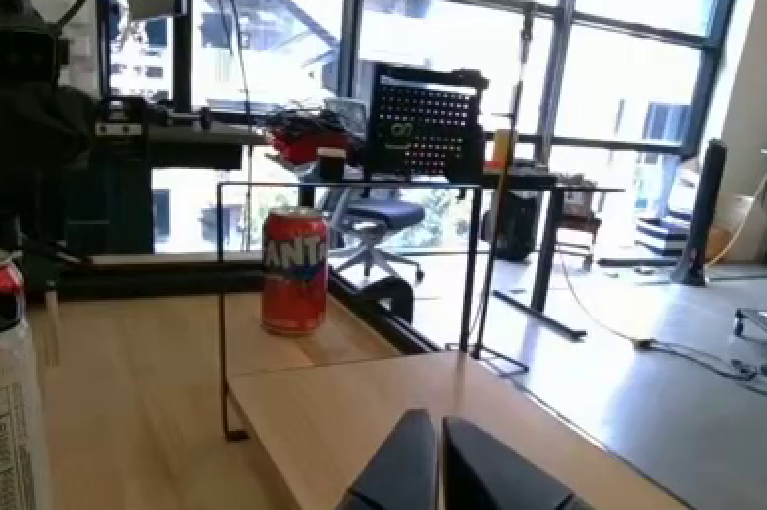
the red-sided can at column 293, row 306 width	6.0 centimetres
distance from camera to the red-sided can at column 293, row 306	63.7 centimetres
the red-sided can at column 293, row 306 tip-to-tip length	12.4 centimetres
